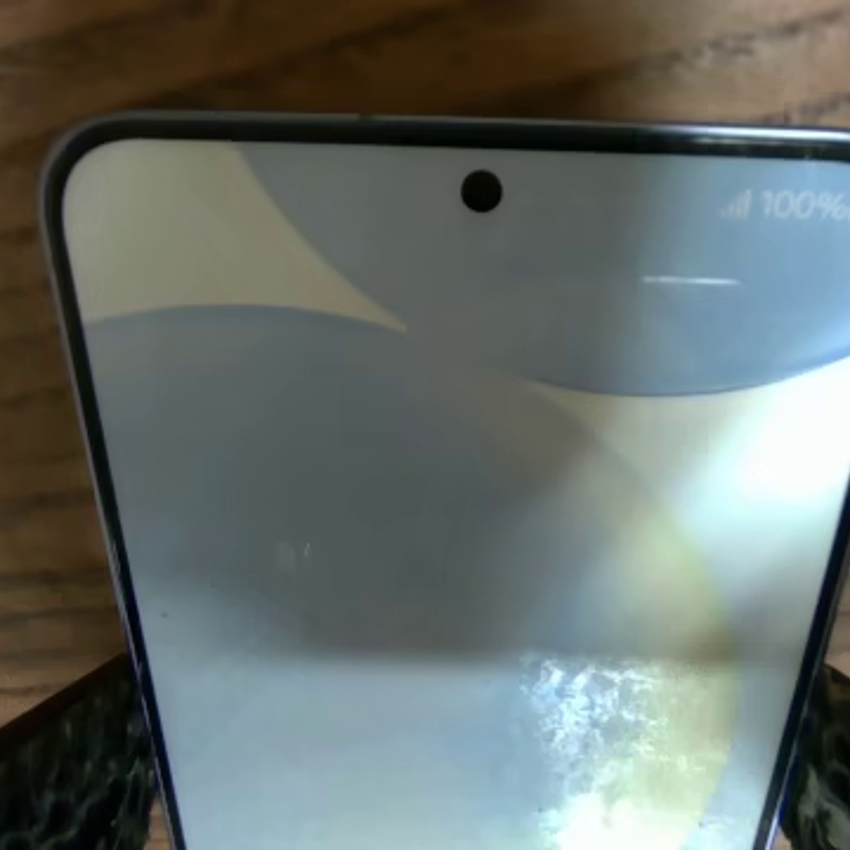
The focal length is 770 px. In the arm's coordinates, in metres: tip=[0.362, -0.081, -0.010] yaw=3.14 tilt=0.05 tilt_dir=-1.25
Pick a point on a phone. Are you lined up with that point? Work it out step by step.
Phone: at (489, 355)
Spot straight below the gripper: (475, 697)
Gap right in the image ≈ 0.001 m
Gap up in the image ≈ 0.047 m
Image right, in the arm's axes = (cos(yaw), sin(yaw)) = (cos(3.14), sin(3.14)) = (-1.000, 0.002)
Image up, in the arm's axes = (-sin(yaw), cos(yaw)) = (-0.002, -1.000)
Move = gap right × image right + gap up × image up = 0.001 × (-1.000, 0.002) + 0.047 × (-0.002, -1.000) = (-0.001, -0.047) m
Goal = tip + move = (0.362, -0.081) + (-0.001, -0.047) = (0.361, -0.128) m
Length of the move = √((-0.001)² + (-0.047)²) = 0.047 m
Lined up (within 0.02 m)? 0.047 ≥ 0.02, so no
